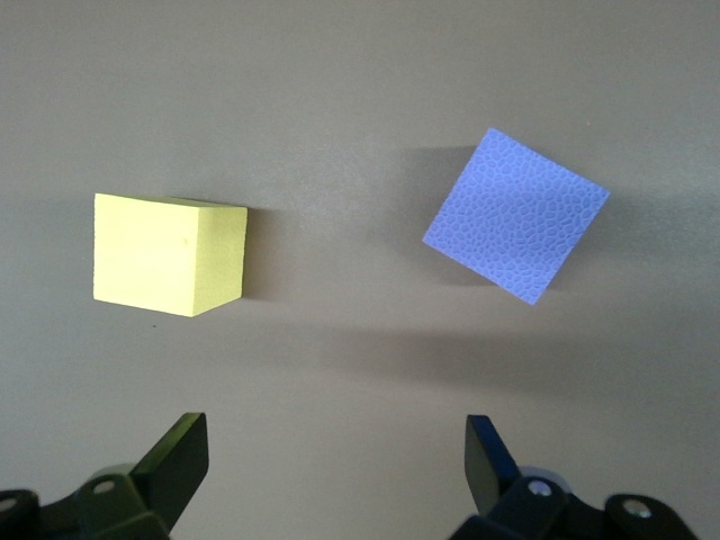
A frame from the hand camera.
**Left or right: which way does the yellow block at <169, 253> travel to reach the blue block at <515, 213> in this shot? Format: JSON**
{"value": "right"}

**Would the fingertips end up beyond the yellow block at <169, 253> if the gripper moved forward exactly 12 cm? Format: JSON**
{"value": true}

